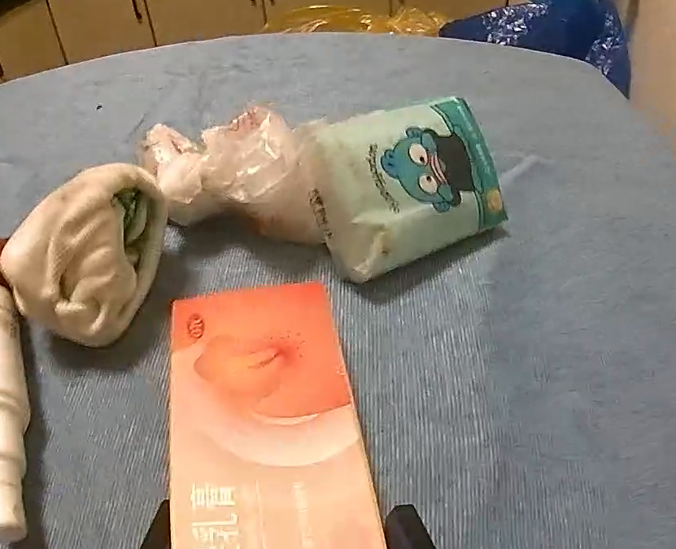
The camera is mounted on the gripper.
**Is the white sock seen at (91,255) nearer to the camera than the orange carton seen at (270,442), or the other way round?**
orange carton

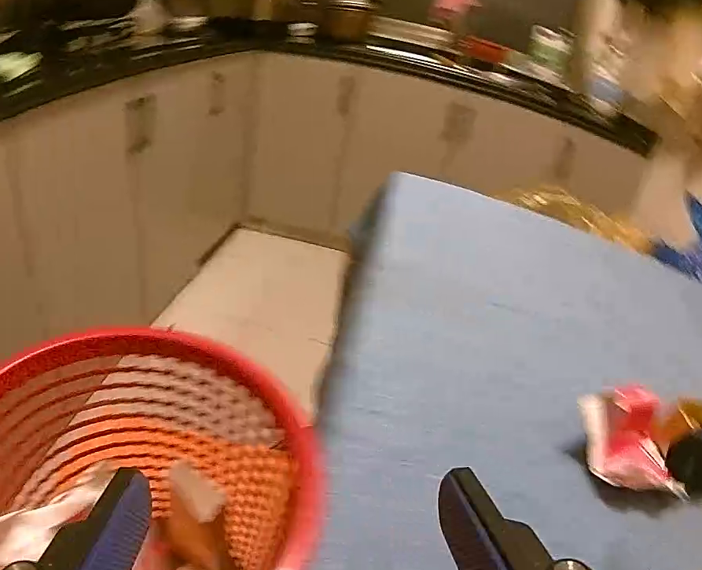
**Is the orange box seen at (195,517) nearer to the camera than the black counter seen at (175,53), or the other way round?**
orange box

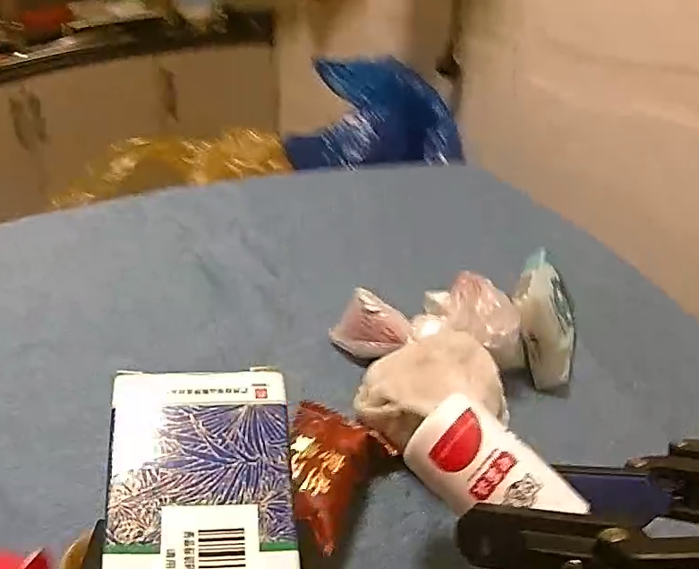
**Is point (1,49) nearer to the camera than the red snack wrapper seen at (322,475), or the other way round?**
red snack wrapper seen at (322,475)

